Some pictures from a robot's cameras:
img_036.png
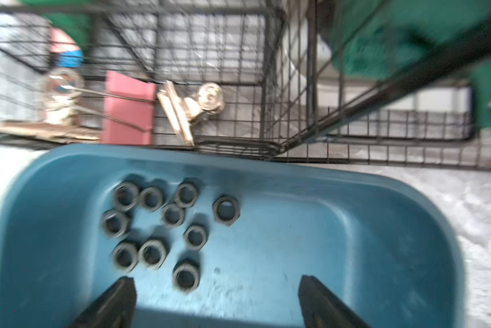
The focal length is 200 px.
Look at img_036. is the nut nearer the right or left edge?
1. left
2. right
1
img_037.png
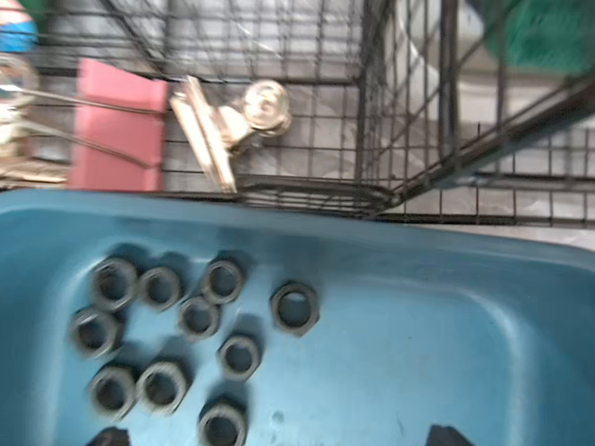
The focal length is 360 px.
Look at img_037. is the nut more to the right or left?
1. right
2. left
2
